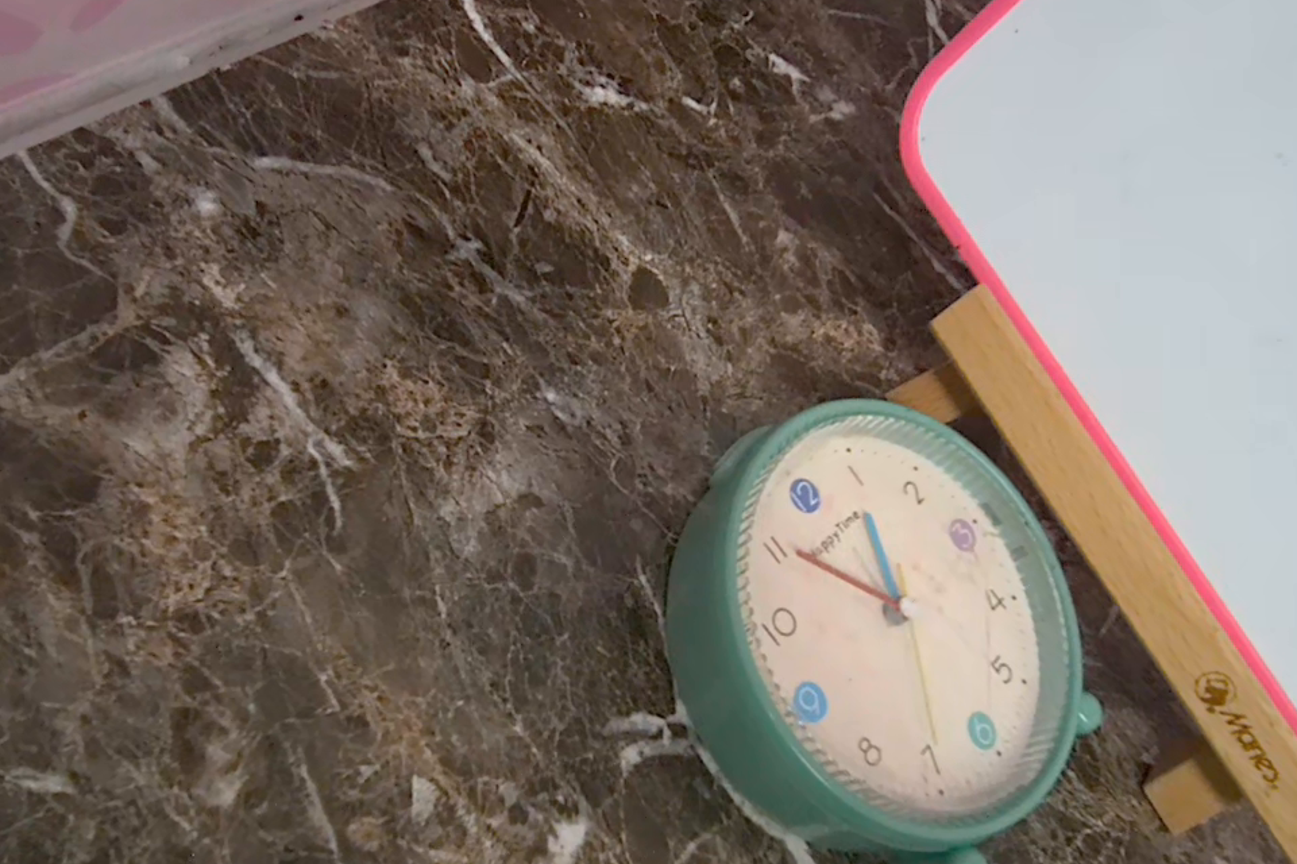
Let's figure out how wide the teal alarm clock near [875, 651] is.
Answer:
12.4 cm
